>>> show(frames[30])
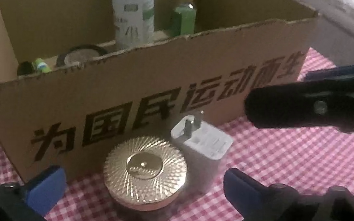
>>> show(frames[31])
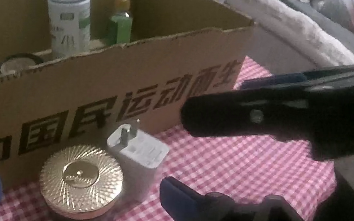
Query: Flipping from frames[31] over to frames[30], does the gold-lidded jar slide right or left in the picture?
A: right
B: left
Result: A
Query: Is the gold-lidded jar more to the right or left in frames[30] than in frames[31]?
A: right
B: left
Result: A
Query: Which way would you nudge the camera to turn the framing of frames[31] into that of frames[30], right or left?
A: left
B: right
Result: A
